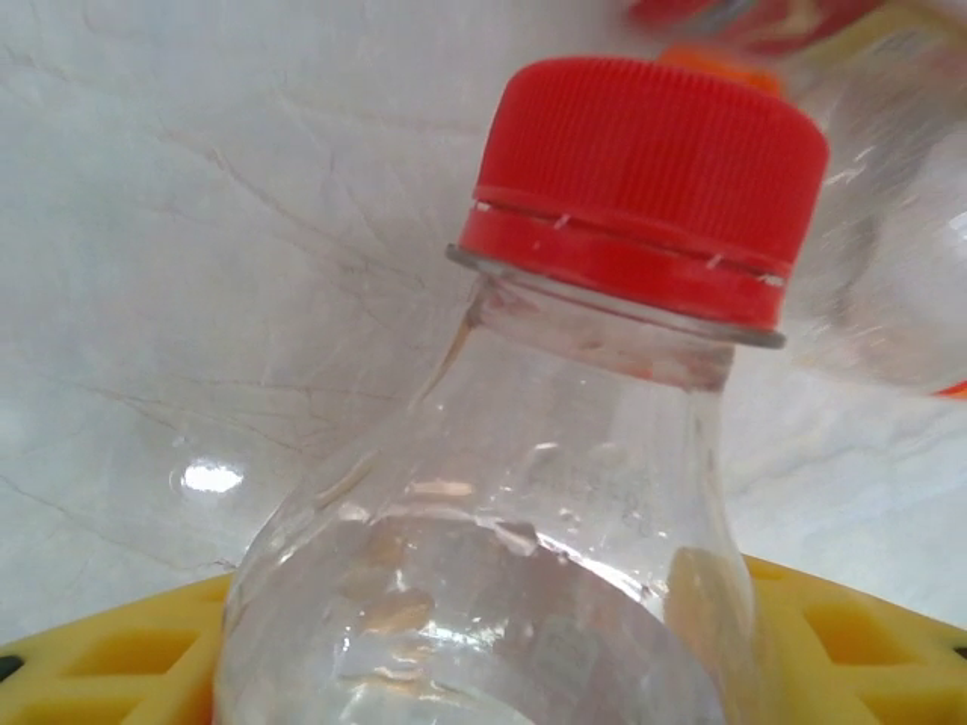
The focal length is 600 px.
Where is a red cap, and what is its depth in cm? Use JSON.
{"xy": [642, 191], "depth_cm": 5.8}
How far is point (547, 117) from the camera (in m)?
0.062
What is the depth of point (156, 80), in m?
0.117
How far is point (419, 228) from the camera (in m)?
0.127
